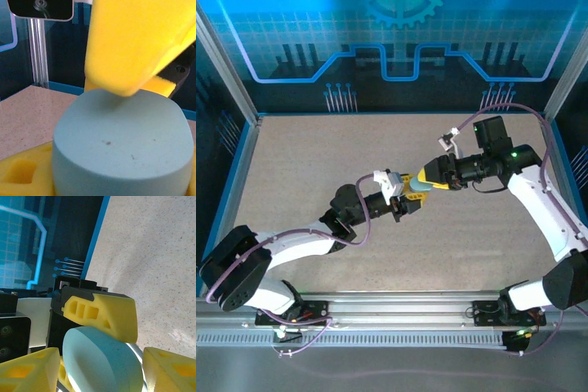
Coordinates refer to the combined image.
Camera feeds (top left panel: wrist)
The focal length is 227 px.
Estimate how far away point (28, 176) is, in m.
0.068
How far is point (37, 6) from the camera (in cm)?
14.4
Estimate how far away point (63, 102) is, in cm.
67.7
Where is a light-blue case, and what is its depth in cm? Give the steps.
Pixel: (122, 151)
Opposite edges: (53, 149), (194, 149)
Size in pixels = 194 - 53 = 141 px
Real size ~ 3.5 cm
Depth = focal length * real size / size in pixels = 227 * 3.5 / 141 = 5.6 cm
